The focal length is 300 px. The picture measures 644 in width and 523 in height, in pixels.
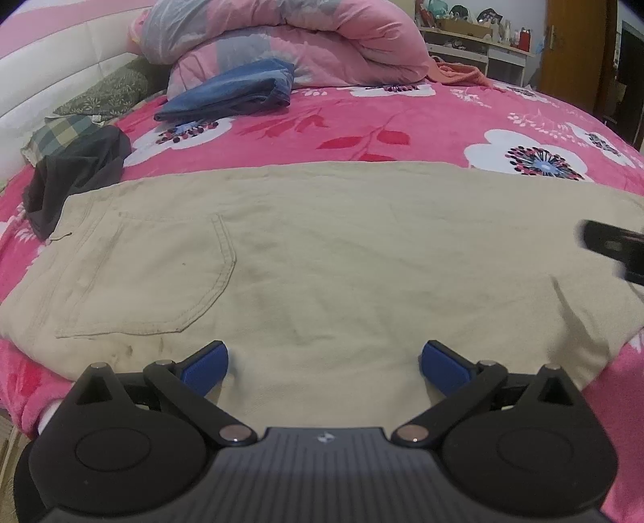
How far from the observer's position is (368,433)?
6.1cm

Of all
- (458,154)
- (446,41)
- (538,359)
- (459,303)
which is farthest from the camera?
(446,41)

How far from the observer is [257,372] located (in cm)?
13.9

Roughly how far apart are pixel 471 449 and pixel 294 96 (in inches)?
26.08

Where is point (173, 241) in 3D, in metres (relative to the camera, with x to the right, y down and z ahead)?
(-0.119, -0.026, 0.214)

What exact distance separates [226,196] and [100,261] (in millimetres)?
126

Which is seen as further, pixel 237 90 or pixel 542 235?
pixel 237 90

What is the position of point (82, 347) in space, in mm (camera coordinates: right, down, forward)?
(-151, 46, 138)

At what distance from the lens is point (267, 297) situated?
175 mm

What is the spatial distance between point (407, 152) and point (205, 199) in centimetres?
25.0

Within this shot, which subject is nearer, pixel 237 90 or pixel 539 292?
pixel 539 292

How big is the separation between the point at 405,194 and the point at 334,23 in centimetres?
53.8

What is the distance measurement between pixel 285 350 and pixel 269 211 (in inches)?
4.95

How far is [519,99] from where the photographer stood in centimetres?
60.5

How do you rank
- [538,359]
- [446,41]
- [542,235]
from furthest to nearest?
[446,41] → [542,235] → [538,359]

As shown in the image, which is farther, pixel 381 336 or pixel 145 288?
pixel 145 288

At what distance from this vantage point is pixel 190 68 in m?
0.591

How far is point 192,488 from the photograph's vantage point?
42 millimetres

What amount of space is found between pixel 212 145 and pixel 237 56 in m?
0.364

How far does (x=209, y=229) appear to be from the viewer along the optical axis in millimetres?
223

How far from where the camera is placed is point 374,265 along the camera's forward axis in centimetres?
19.3

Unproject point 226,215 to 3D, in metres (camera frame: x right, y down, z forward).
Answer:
(-0.080, -0.048, 0.235)

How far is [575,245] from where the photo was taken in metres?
0.203
